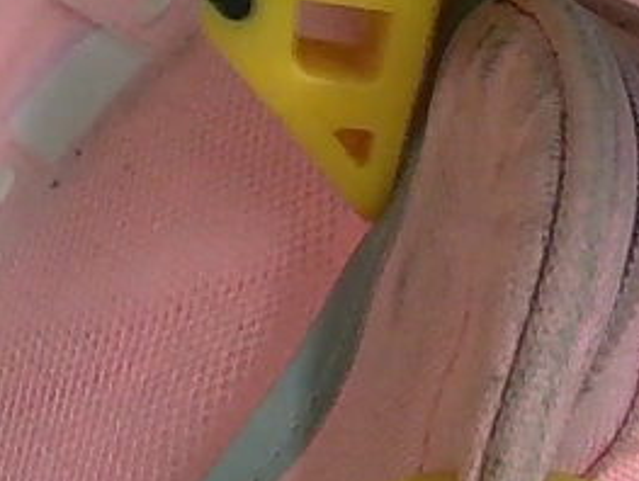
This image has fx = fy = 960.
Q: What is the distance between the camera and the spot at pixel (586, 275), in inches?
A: Looks like 3.6 in.
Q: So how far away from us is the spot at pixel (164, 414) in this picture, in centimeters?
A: 14.0 cm, roughly.
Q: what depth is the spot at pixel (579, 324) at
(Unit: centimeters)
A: Roughly 8.9 cm.
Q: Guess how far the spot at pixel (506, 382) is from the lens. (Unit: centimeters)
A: Approximately 8.6 cm.
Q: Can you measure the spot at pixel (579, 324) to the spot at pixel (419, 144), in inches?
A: The distance is about 1.6 in.
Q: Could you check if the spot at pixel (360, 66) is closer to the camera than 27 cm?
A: yep
